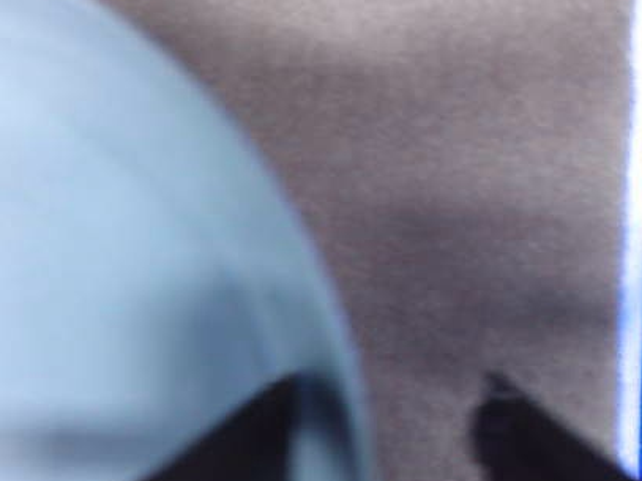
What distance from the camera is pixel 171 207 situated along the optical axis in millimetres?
138

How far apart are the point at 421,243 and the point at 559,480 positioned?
0.170 meters

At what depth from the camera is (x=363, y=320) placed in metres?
0.268

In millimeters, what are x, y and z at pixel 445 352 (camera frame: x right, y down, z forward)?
(44, 40, 250)

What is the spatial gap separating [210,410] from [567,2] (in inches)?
6.77

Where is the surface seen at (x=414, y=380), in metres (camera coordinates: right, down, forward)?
(0.034, 0.051, 0.257)

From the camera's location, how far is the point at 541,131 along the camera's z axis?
232 mm

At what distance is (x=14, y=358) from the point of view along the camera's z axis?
6.33 inches

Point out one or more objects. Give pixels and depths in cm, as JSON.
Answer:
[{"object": "blue plate", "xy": [62, 221], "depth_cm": 14.7}]

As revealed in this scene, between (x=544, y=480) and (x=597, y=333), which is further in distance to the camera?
(x=597, y=333)

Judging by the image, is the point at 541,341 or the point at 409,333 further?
the point at 409,333

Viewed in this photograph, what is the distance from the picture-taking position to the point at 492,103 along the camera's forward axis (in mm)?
241

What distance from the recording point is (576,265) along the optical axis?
22.6cm

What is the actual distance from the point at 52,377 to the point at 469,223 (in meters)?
0.144

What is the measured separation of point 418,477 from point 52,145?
0.177 metres

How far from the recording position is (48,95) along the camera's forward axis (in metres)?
0.142

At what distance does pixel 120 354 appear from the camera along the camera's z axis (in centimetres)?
15.0

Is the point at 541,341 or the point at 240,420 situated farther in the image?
the point at 541,341
